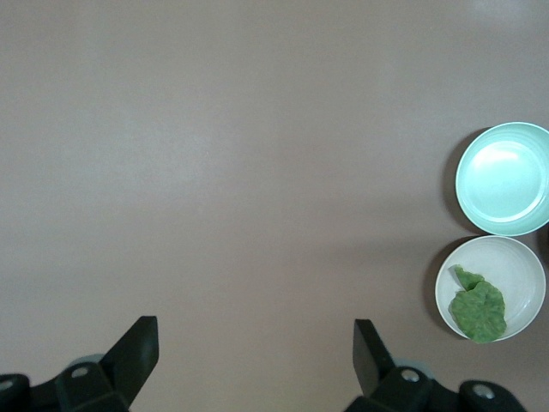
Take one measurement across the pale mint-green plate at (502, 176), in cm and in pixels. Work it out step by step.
Actual size ≈ 19.2 cm
Opposite edges: (502, 124), (502, 234)
Size in pixels = 234 - 124 = 110 px
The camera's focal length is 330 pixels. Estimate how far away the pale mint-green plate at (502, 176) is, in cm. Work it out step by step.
Depth = focal length × actual size / size in pixels = 330 × 19.2 / 110 = 57.6 cm
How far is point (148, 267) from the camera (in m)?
0.617
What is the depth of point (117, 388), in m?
0.115
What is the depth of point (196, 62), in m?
0.578
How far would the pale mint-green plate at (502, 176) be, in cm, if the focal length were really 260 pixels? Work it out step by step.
Depth = focal length × actual size / size in pixels = 260 × 19.2 / 110 = 45.4 cm
